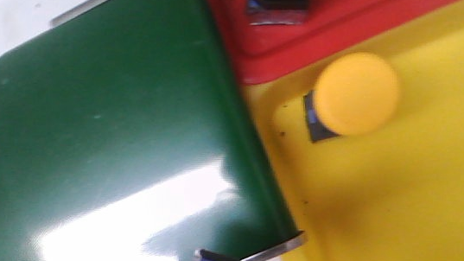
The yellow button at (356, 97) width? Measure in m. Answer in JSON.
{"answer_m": 0.04}

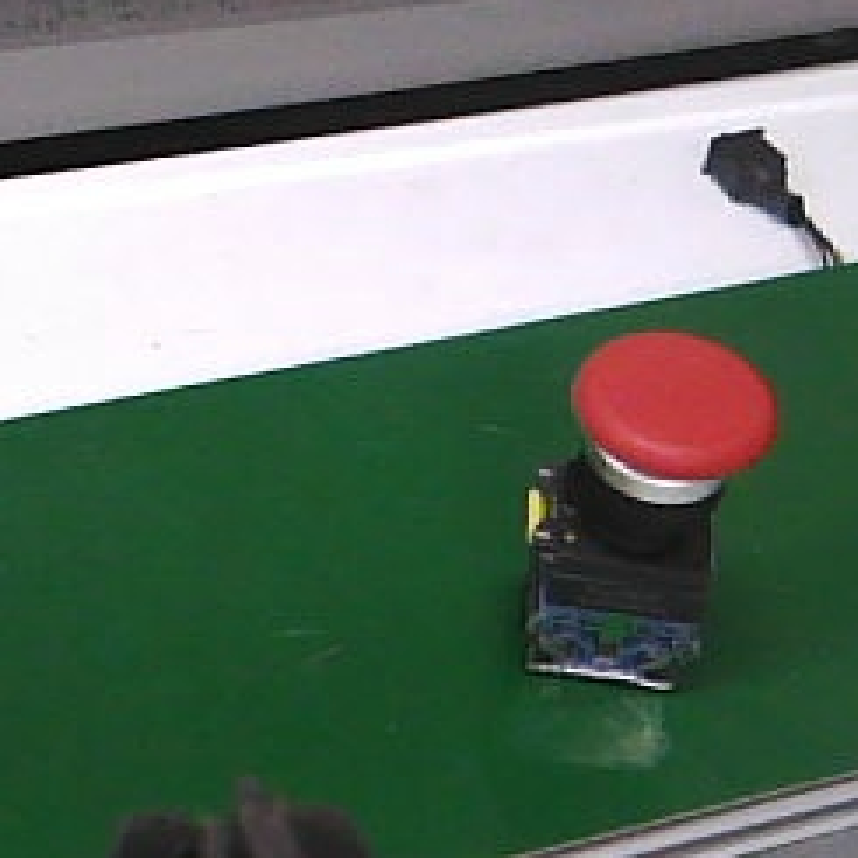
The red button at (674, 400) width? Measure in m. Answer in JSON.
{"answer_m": 0.04}

